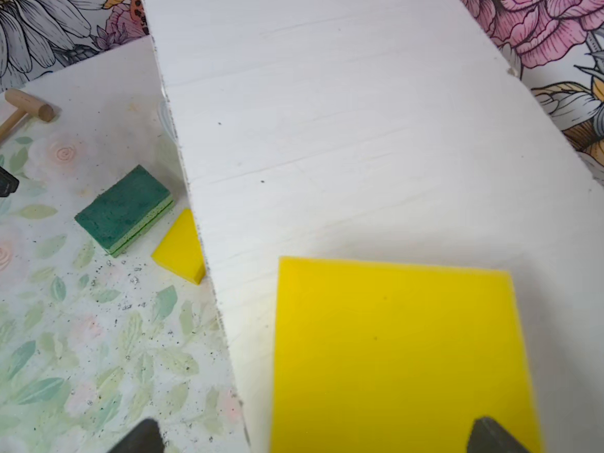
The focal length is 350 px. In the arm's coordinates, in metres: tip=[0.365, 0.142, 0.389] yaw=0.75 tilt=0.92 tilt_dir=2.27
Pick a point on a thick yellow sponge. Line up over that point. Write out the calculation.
Thick yellow sponge: at (179, 257)
Spot straight below the gripper: (310, 436)
Offset right in the picture: about -0.162 m
Offset up in the picture: about 0.196 m
Picture right, in the arm's axes = (cos(yaw), sin(yaw)) = (cos(0.75), sin(0.75)) = (0.732, 0.682)
Picture up, in the arm's axes = (-sin(yaw), cos(yaw)) = (-0.682, 0.732)
Move = offset right * picture right + offset up * picture up = -0.162 * (0.732, 0.682) + 0.196 * (-0.682, 0.732) = (-0.252, 0.033) m
New position = tip + move = (0.365, 0.142) + (-0.252, 0.033) = (0.113, 0.175) m
Length of the move = sqrt((-0.252)^2 + 0.033^2) = 0.254 m
Lined up before moving (within 0.02 m)? 0.254 >= 0.02, so no
